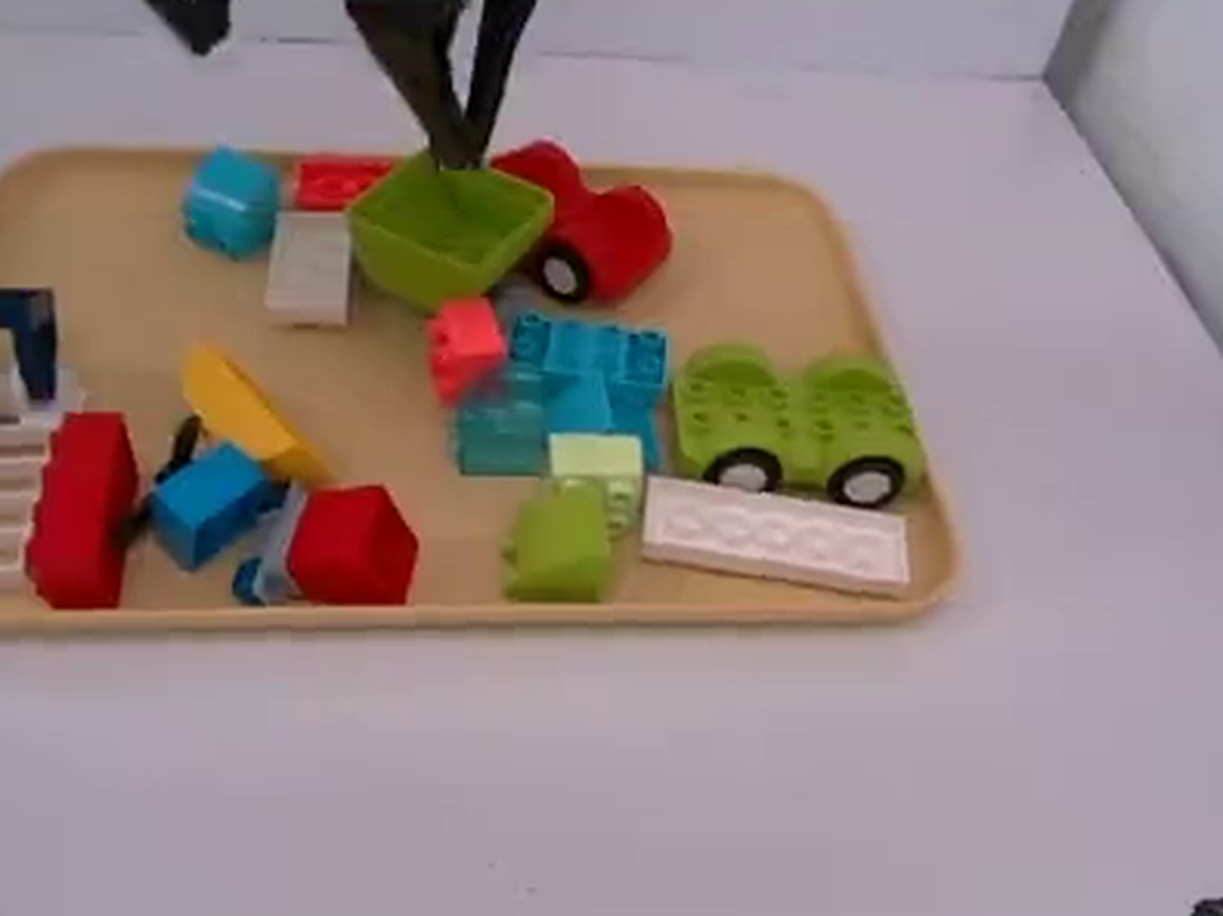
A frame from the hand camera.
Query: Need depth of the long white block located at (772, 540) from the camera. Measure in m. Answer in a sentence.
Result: The estimated depth of the long white block located at (772, 540) from the camera is 0.433 metres.
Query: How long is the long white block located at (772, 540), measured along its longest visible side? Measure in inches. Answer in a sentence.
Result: At its longest, the long white block located at (772, 540) measures roughly 3.8 inches.
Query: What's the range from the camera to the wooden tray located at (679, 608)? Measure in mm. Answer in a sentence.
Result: In this image, the depth of the wooden tray located at (679, 608) is roughly 415 millimetres.
